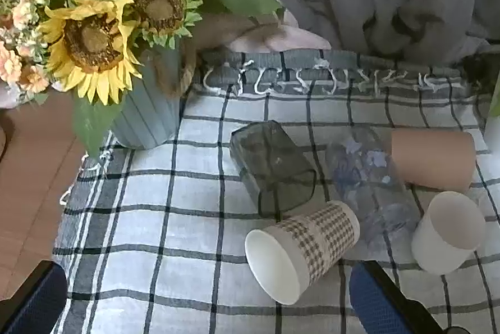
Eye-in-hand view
If this photo were printed on thin paper and viewed through the back against a light, would the sunflower vase appear to the left or right of the houndstooth paper cup at pixel [302, 253]?
[A] left
[B] right
B
Starting a slow downward pan at the top of the picture, which would a viewer see before the other: the houndstooth paper cup at pixel [302, 253] or the sunflower vase?
[A] the sunflower vase
[B] the houndstooth paper cup
A
Pick the item nearer the photo's left edge: the tan cup at pixel [433, 158] or the houndstooth paper cup at pixel [302, 253]?
[A] the houndstooth paper cup
[B] the tan cup
A
In a swap of the sunflower vase and the tan cup at pixel [433, 158], is the tan cup at pixel [433, 158]'s trip across the image toward the right or left?
[A] right
[B] left
B
In a depth visualization where nearer surfaces are drawn brighter, which would appear brighter, the houndstooth paper cup at pixel [302, 253] or the sunflower vase?
[A] the sunflower vase
[B] the houndstooth paper cup
B
If y grows downward from the top of the photo, does the houndstooth paper cup at pixel [302, 253] have a bigger y than the tan cup at pixel [433, 158]?
[A] yes
[B] no
A
